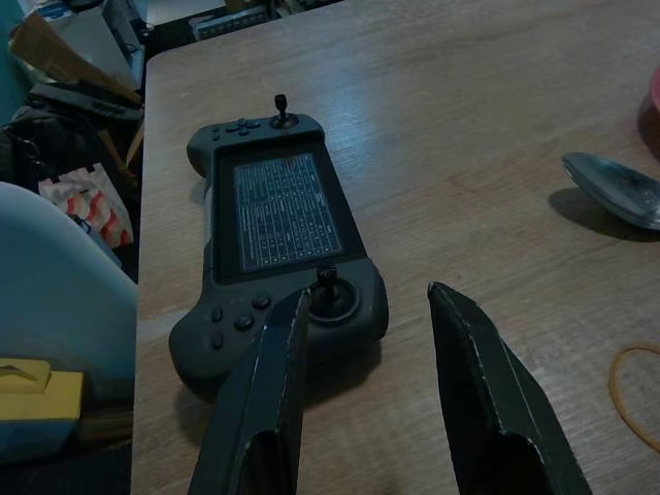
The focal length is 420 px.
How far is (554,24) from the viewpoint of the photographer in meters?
0.355

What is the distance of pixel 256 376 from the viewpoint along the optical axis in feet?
0.223

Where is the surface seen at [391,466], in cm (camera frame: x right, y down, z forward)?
(1.8, 7.2, 13.7)

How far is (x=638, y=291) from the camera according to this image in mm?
173

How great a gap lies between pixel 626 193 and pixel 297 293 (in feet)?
0.582

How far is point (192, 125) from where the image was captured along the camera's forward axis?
1.106 ft

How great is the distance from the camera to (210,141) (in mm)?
262

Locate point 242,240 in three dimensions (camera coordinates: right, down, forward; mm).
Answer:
(-44, -2, 202)

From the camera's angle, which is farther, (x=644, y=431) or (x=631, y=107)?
(x=631, y=107)

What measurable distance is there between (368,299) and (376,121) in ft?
0.547

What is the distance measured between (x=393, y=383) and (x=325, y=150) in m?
0.147

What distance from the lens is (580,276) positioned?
0.592 ft

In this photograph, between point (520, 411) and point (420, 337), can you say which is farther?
point (420, 337)

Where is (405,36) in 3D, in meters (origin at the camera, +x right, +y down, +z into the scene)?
(0.065, -0.190, 0.384)

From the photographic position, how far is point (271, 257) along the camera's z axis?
0.191 m

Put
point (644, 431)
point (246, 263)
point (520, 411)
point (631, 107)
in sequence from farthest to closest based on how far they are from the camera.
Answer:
1. point (631, 107)
2. point (246, 263)
3. point (644, 431)
4. point (520, 411)

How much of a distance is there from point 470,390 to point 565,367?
0.338ft

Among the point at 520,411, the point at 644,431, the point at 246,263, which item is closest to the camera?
the point at 520,411

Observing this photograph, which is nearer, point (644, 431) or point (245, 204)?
point (644, 431)

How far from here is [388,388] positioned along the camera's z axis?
15.5 cm

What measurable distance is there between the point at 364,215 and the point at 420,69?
17.2cm

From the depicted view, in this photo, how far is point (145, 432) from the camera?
6.39 inches

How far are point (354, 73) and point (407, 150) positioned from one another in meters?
0.124
